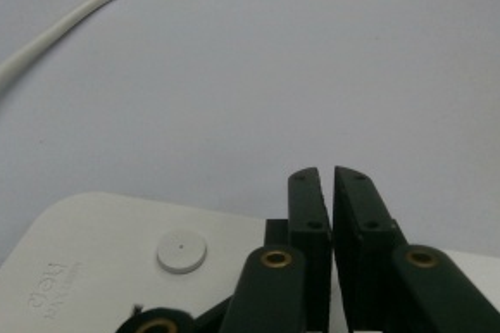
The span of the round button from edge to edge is 1.4 cm.
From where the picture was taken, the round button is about 11.1 cm away.
